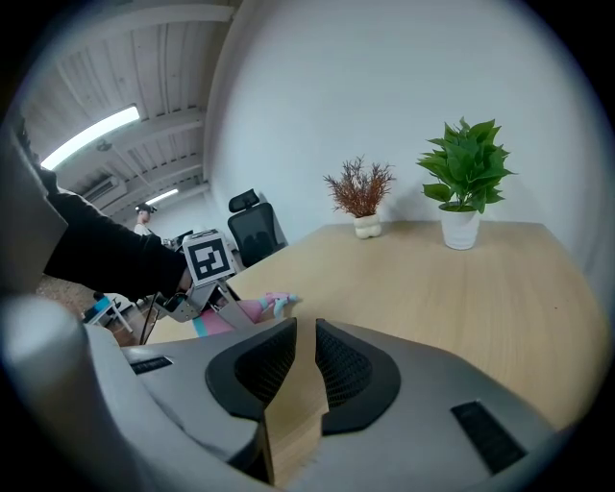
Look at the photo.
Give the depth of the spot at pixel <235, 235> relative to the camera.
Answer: 178.0 cm
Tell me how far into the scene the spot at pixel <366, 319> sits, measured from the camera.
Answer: 28.5 cm
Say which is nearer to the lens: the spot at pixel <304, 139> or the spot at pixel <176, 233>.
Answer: the spot at pixel <304, 139>
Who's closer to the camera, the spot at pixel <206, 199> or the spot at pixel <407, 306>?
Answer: the spot at pixel <407, 306>
